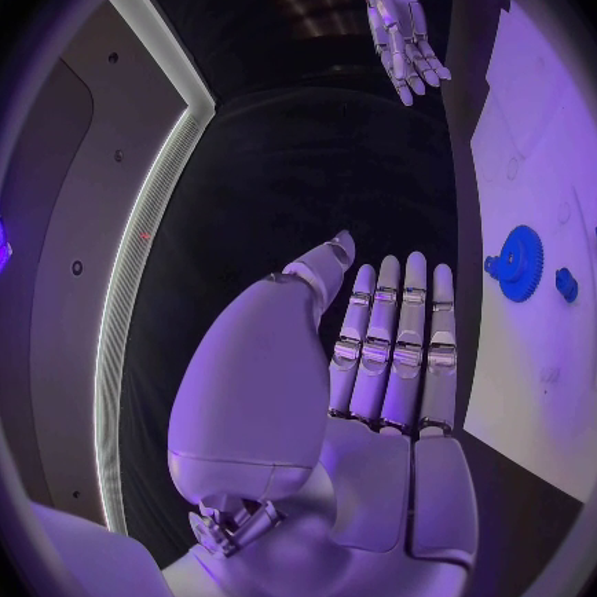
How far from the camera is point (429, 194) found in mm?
528

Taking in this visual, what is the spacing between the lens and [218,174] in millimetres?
928

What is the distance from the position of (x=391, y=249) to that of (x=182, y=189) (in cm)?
128.2

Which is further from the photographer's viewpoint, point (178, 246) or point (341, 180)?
point (178, 246)

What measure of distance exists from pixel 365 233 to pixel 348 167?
0.260m

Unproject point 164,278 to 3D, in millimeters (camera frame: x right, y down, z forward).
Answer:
(-763, -95, 897)

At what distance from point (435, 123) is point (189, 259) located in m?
1.299

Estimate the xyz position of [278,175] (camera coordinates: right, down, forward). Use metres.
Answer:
(-0.095, -0.446, 0.769)

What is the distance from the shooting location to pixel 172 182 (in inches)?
41.37

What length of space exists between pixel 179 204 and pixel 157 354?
2.437 feet

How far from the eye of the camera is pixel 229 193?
85.4 centimetres

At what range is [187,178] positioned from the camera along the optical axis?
1.047 meters

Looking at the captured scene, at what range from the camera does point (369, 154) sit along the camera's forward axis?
642mm

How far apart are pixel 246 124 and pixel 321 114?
0.493 meters

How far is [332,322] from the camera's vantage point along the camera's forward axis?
55.4 centimetres

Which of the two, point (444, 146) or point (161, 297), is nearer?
point (444, 146)

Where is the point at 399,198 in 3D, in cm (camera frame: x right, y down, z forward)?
(35.9, -29.2, 56.9)

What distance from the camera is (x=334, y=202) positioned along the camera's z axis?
0.651 m

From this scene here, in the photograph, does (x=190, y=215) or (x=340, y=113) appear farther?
(x=190, y=215)

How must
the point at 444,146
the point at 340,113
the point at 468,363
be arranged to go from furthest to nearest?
the point at 340,113
the point at 444,146
the point at 468,363

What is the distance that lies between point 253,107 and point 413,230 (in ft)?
3.864

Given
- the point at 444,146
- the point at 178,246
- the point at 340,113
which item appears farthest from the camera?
the point at 178,246

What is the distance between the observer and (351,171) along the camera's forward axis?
65.5 centimetres
